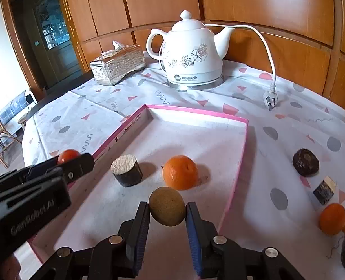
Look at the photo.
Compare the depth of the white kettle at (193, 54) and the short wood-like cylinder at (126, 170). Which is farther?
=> The white kettle.
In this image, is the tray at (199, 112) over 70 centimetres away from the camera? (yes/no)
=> No.
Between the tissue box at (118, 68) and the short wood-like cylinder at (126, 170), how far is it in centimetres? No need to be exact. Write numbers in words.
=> Forty-four centimetres.
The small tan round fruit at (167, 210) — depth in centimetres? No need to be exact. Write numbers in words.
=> Eleven centimetres.
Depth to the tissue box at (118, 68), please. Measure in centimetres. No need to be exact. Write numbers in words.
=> Fifty-two centimetres.
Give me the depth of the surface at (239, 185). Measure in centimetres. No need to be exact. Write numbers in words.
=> Nineteen centimetres.
